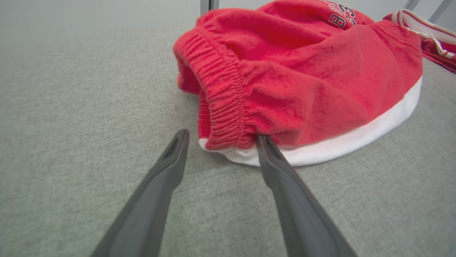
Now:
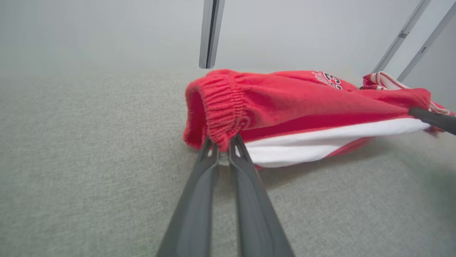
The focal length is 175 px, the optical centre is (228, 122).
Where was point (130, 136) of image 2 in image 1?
[126, 82]
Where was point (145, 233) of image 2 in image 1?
[144, 165]
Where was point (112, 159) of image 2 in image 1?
[108, 102]
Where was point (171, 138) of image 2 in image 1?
[169, 82]
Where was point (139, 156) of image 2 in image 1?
[136, 98]
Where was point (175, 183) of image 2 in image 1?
[174, 121]
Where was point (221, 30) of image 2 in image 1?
out of view
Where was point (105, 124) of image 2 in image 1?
[100, 73]
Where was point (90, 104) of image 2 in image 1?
[85, 56]
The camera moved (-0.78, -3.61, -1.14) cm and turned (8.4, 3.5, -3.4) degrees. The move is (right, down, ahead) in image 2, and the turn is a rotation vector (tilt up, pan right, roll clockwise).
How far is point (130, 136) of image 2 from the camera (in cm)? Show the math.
Same point in image 1: (126, 82)
Lens distortion: small
With the camera's turn undone = (126, 82) rotated by (-8.4, -3.5, 3.4) degrees = (116, 101)
Parallax in y = 101 - 136 = -35 px
Pixels from centre = 101 - 122 = -21 px
Depth = (focal length * move down - pixels from centre * move ahead) / parallax = (175 * (-3.61) - (-21) * (-1.14)) / (-35) = (-631.75 - 23.94) / (-35) = -655.69 / (-35) = 18.7 cm
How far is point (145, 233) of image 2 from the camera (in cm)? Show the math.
Same point in image 1: (144, 165)
Lens distortion: small
With the camera's turn undone = (144, 165) rotated by (-8.4, -3.5, 3.4) degrees = (123, 189)
Parallax in y = 189 - 233 = -44 px
Pixels from centre = 189 - 122 = 67 px
Depth = (focal length * move down - pixels from centre * move ahead) / parallax = (175 * (-3.61) - 67 * (-1.14)) / (-44) = (-631.75 - (-76.38)) / (-44) = -555.37 / (-44) = 12.6 cm
